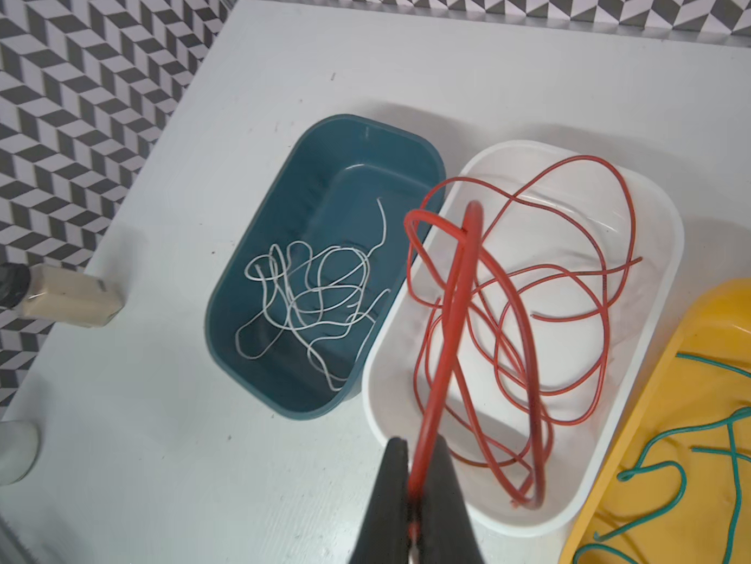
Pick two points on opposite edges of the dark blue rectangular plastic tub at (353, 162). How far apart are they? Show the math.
True size: about 26.6 cm
Edge pixels: (258, 398), (381, 124)
Size in pixels = sqrt((381 - 258)^2 + (398 - 124)^2) = 300 px
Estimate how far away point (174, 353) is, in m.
0.424
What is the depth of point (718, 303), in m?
0.243
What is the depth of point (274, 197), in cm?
37.7
